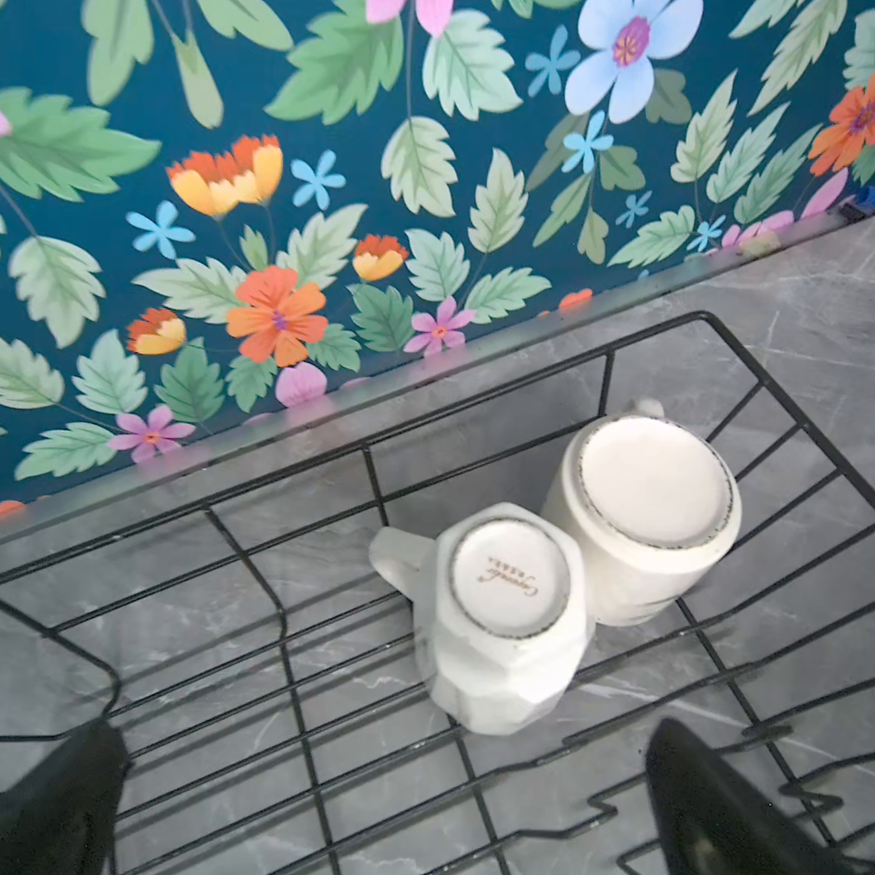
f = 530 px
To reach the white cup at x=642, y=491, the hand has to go right.
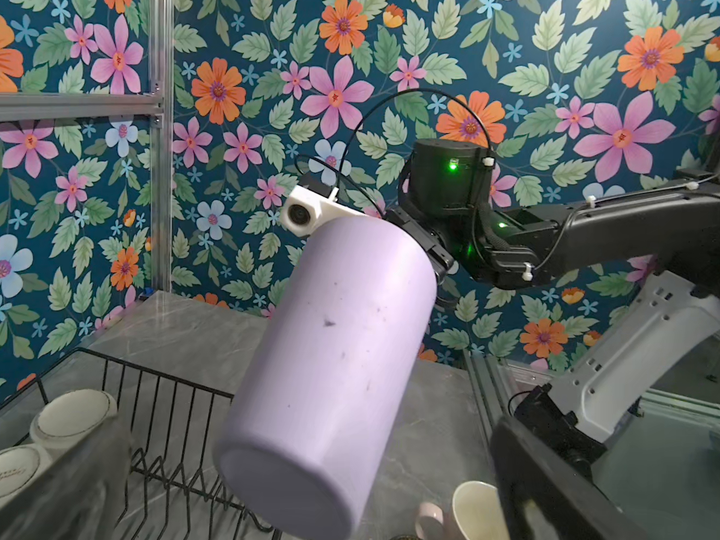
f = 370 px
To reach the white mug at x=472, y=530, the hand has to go right.
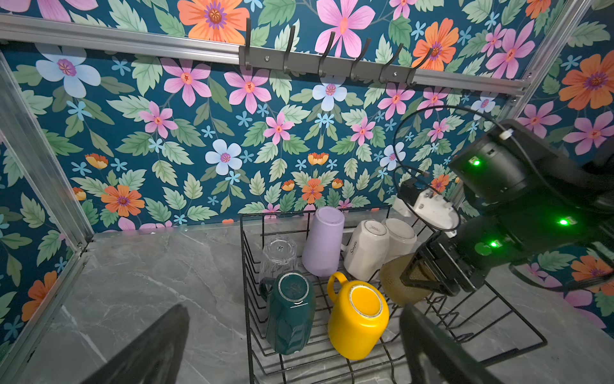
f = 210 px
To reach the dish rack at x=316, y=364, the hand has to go right.
